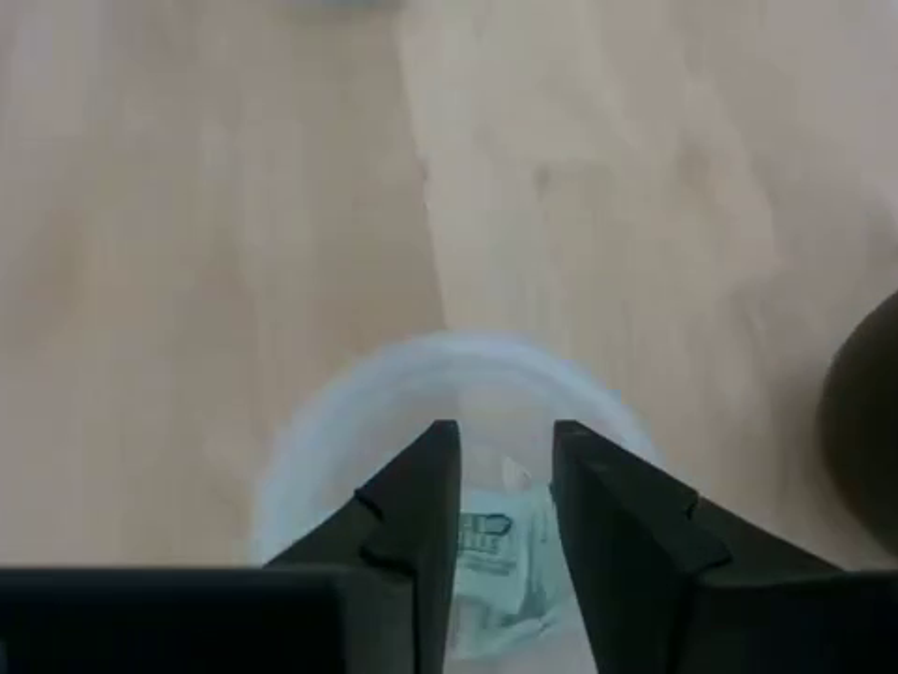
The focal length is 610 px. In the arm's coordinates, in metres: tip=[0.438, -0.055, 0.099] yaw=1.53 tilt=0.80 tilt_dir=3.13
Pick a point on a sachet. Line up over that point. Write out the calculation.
Sachet: pixel (494, 540)
Where the gripper would land: (488, 522)
Gap right in the picture ~ 0.002 m
Gap up in the picture ~ -0.006 m
Picture right, in the arm's axes = (cos(yaw), sin(yaw)) = (cos(1.53), sin(1.53)) = (0.041, 0.999)
Picture up, in the arm's axes = (-sin(yaw), cos(yaw)) = (-0.999, 0.041)
Move = gap right * picture right + gap up * picture up = 0.002 * (0.041, 0.999) + (-0.006) * (-0.999, 0.041) = (0.006, 0.002) m
New position = tip + move = (0.438, -0.055) + (0.006, 0.002) = (0.444, -0.053) m
Distance to move = sqrt(0.006**2 + 0.002**2) = 0.006 m
Lined up to begin with (within 0.02 m)? 0.006 < 0.02, so yes
